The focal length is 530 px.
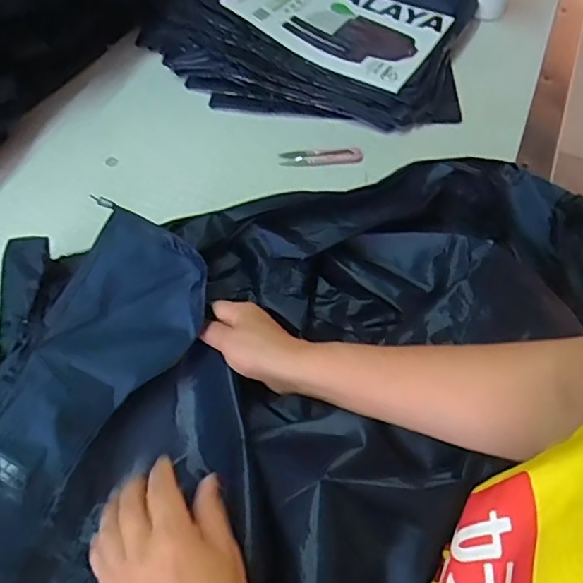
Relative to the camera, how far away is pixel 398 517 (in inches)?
15.50

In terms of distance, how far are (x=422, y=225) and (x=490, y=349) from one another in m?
0.19

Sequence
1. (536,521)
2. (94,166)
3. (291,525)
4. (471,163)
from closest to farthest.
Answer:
1. (536,521)
2. (291,525)
3. (471,163)
4. (94,166)

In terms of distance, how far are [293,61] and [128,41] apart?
0.23 metres

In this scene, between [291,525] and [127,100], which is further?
[127,100]

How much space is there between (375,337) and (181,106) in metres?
0.41

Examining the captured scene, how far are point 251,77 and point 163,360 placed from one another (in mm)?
416

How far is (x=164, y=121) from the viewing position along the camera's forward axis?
0.69 m

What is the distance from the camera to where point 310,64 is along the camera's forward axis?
0.73 metres

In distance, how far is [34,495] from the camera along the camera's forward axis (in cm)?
41.5

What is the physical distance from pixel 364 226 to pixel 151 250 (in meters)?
0.21

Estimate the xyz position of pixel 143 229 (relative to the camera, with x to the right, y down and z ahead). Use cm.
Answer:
(-13.4, -5.6, 48.7)

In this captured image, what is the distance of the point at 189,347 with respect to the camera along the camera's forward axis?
485 mm

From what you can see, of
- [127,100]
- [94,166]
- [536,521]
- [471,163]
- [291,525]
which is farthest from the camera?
[127,100]

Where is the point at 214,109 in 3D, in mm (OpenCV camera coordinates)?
(-103, -243, 710)

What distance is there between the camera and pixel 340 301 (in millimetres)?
530

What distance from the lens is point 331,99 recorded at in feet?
2.29

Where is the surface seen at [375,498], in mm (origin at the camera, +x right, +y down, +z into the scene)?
(62, 153, 390)

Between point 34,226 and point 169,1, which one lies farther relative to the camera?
point 169,1

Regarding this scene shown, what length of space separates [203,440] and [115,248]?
189mm

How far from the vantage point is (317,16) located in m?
0.79

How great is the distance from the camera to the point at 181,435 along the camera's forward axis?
457 mm

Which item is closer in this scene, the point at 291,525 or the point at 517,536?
the point at 517,536
